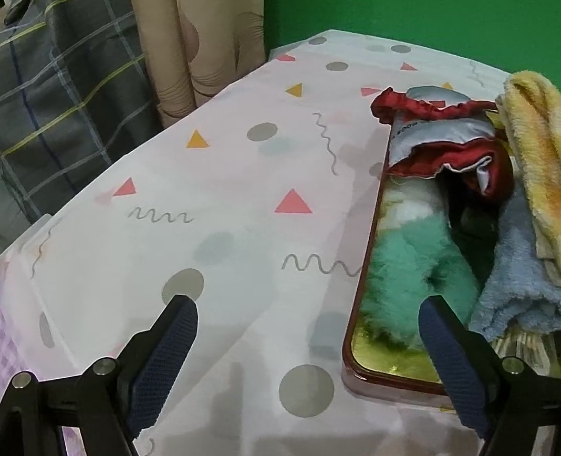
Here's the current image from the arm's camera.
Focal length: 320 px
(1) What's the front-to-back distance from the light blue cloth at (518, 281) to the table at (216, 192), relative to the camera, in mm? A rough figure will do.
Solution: That's about 158 mm.
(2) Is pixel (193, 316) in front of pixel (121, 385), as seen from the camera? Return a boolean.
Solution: false
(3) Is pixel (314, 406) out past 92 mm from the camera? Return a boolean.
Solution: true
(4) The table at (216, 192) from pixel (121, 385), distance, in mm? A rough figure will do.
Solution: About 219 mm, straight-line.
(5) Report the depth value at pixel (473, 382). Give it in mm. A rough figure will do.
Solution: About 67 mm from the camera.
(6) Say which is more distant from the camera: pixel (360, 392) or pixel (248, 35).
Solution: Pixel (248, 35) lies farther out.
